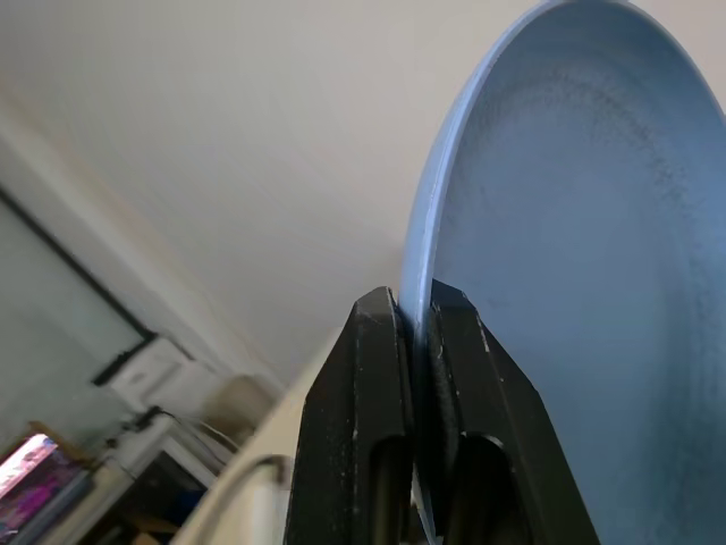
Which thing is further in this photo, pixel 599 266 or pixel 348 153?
pixel 348 153

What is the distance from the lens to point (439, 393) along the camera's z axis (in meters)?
0.07

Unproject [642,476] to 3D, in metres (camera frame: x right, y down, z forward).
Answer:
(0.104, 0.074, 0.161)

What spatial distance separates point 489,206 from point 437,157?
45mm

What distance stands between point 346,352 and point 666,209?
0.18 metres

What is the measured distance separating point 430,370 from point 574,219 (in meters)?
0.11

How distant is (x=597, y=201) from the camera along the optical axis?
0.527 ft

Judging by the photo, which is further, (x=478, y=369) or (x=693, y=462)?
(x=693, y=462)

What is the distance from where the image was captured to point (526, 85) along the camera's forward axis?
129 millimetres

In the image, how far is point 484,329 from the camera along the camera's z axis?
7.2cm

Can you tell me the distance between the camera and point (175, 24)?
0.84 meters

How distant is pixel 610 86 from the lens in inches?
6.14

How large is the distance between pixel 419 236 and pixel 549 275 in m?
0.08

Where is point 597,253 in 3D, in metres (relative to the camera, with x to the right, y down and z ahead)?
(0.086, -0.007, 0.159)

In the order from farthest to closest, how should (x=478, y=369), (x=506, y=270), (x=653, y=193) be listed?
(x=653, y=193)
(x=506, y=270)
(x=478, y=369)

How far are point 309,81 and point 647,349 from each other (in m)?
0.76

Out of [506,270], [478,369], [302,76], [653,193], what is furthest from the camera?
[302,76]

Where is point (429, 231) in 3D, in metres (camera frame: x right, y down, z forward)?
(0.012, -0.007, 0.077)

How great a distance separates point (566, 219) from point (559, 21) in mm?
60

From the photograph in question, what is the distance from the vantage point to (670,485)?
0.16 m

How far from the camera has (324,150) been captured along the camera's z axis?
2.811ft

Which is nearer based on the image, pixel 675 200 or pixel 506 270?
pixel 506 270

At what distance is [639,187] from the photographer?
0.17 m
